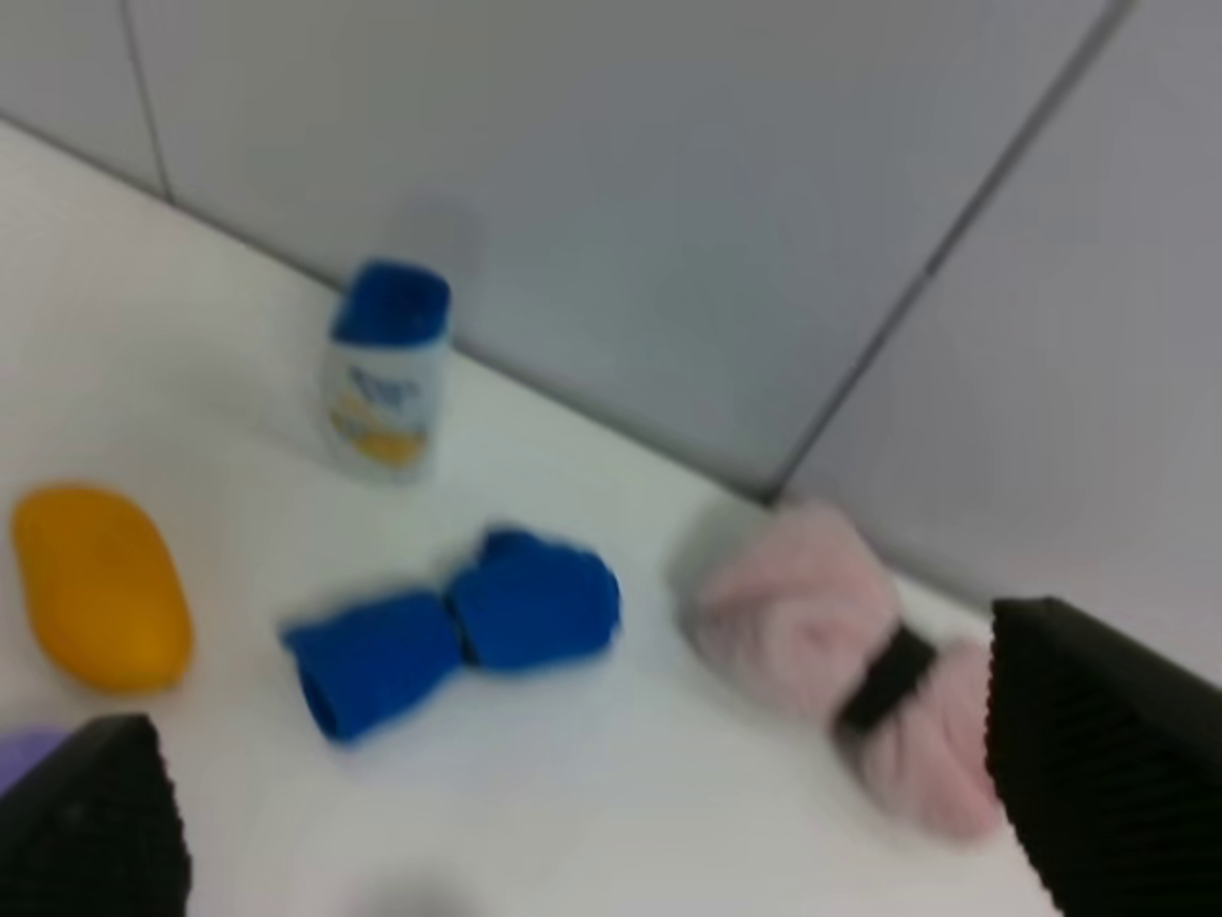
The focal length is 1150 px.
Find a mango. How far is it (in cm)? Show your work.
Location: (100, 583)
Opposite edges: (75, 483), (128, 693)
Span in pixels = sqrt((128 - 75)^2 + (693 - 483)^2) = 217 px
Real span ≈ 9.8 cm
Depth = focal length * real span / span in pixels = 1150 * 9.8 / 217 = 51.9 cm
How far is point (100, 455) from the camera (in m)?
0.58
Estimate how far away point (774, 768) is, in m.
0.56
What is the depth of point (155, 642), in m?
0.48
